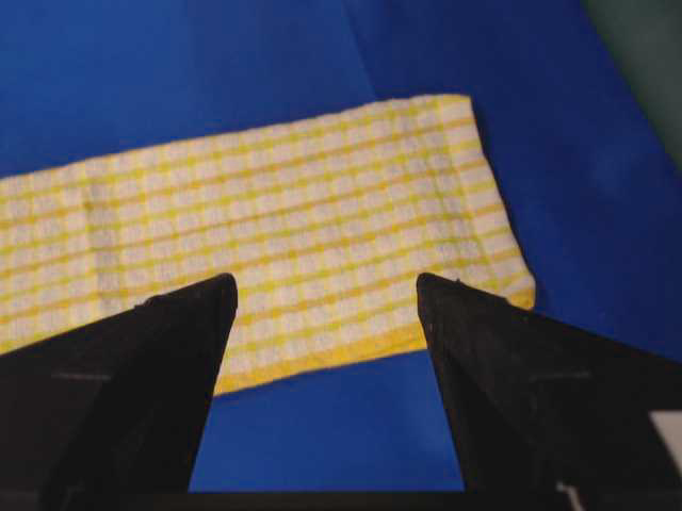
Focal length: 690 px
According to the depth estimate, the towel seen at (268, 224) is 353mm from the camera.
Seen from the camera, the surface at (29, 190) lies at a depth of 352mm.
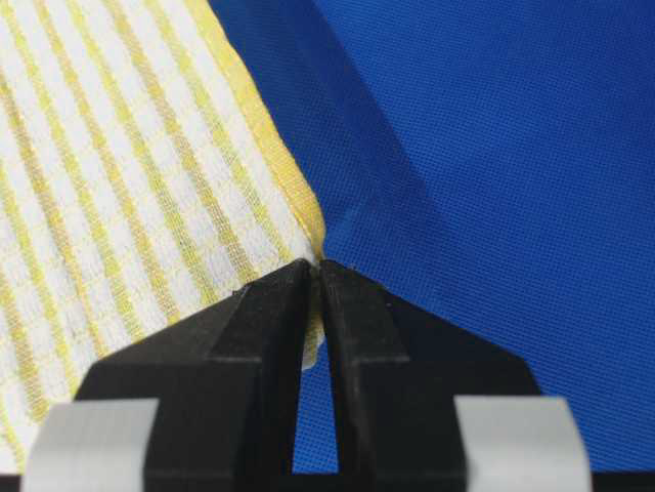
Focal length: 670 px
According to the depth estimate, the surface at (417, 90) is 249mm from the camera.
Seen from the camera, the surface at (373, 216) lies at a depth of 234mm.
